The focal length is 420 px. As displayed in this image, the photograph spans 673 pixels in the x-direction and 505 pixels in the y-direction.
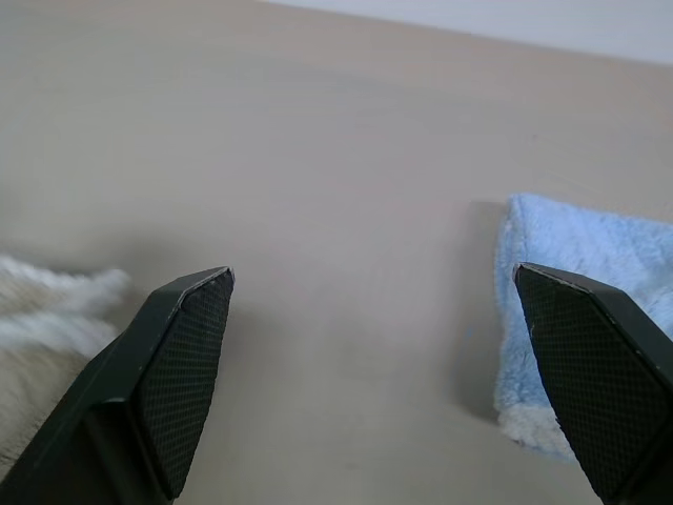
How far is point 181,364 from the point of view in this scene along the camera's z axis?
0.071 meters

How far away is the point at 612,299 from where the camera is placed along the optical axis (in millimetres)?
74

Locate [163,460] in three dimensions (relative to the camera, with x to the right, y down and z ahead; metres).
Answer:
(-0.026, 0.033, 0.064)

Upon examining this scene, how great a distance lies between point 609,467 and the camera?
6.7cm

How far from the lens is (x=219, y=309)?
94 millimetres

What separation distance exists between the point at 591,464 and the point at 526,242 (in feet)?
0.523

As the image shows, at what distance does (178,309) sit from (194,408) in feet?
0.062

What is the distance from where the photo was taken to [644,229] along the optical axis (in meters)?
0.222

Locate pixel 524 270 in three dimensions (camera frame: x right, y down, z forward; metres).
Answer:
(0.046, 0.005, 0.098)

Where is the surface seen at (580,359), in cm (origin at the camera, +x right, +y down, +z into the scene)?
(4.6, 2.0, 7.5)

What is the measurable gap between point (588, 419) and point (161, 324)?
7.6 centimetres

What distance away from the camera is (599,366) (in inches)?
2.76

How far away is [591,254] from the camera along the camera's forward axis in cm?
20.9

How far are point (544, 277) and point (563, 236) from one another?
15.1 centimetres

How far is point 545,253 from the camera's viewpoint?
0.689 ft

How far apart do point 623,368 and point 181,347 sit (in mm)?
72

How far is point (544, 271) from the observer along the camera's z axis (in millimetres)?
91
